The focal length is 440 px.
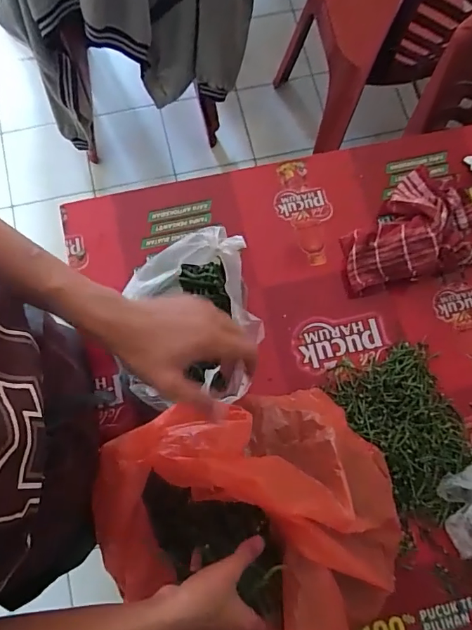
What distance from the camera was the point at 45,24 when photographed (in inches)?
39.54

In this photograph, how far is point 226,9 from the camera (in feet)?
3.796

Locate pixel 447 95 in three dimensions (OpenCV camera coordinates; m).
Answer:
(0.437, -0.453, 0.986)

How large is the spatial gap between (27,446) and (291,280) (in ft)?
1.784

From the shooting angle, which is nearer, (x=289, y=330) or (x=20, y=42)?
(x=289, y=330)

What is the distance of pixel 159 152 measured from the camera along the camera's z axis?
1.717m

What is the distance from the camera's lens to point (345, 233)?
791 mm

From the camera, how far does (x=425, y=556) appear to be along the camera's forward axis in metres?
0.672

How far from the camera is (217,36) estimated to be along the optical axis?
1216 millimetres

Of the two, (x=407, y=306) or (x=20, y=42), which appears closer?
(x=407, y=306)

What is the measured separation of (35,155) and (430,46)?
136.1 cm

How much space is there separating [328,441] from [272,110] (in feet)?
5.066

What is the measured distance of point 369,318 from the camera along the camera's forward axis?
76.7 cm

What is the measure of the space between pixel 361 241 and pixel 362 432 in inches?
12.45

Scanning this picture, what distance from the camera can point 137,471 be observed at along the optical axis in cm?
48.6

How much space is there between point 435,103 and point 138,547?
1.018 m

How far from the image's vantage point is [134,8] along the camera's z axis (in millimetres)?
1099

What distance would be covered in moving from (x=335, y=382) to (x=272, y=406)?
154 mm

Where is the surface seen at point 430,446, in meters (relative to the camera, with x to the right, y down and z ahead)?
(0.301, 0.206, 0.706)

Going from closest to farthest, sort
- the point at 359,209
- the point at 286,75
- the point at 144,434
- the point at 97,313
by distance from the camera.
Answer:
the point at 97,313
the point at 144,434
the point at 359,209
the point at 286,75

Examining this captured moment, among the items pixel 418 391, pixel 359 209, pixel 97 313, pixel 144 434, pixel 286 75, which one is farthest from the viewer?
pixel 286 75

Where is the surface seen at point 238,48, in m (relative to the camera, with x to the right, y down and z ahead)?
(0.003, -0.708, 1.226)

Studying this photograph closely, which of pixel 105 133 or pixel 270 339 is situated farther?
pixel 105 133
